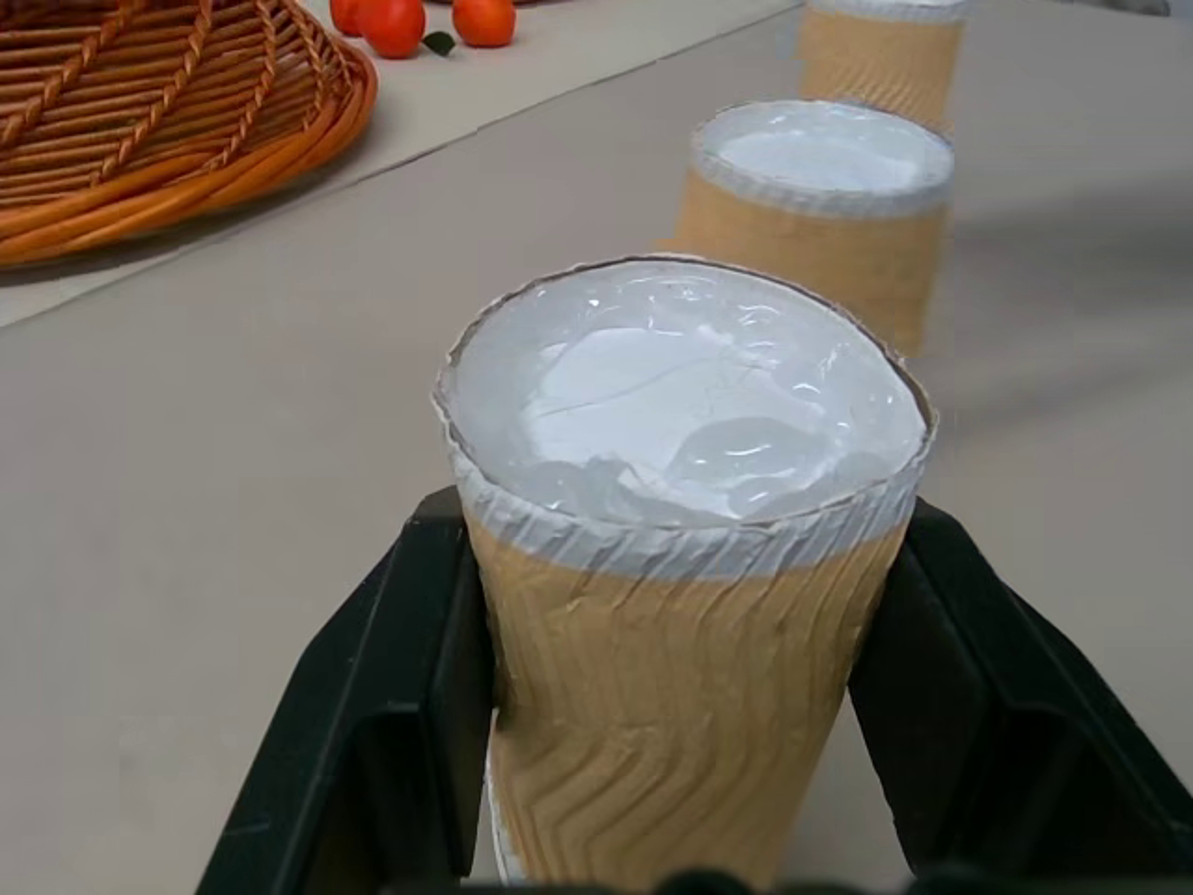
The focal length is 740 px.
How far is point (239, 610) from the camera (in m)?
0.160
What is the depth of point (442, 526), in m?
0.082
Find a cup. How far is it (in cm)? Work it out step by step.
Pixel: (690, 448)
Edges: (487, 601), (899, 543)
Apparent span = sqrt((899 - 487)^2 + (601 - 543)^2) = 416 px
Physical span ≈ 4.1 cm
Depth = focal length * physical span / apparent span = 740 * 4.1 / 416 = 7.3 cm
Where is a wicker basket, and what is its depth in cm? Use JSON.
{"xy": [155, 112], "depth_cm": 26.0}
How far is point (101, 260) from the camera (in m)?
0.268
